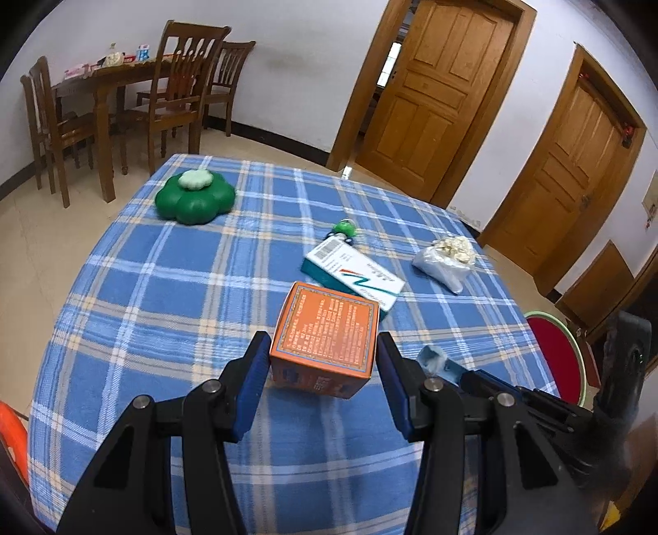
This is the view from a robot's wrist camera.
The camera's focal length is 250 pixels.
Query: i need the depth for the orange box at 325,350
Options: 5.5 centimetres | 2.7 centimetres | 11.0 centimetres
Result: 11.0 centimetres
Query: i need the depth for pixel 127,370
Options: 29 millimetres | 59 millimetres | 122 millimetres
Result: 122 millimetres
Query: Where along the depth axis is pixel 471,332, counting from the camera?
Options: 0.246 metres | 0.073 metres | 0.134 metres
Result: 0.246 metres
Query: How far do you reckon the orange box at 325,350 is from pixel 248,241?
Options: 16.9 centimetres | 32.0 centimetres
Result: 16.9 centimetres
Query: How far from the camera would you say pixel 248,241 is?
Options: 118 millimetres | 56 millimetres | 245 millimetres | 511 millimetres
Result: 245 millimetres
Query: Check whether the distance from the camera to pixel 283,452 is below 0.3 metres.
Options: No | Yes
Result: Yes
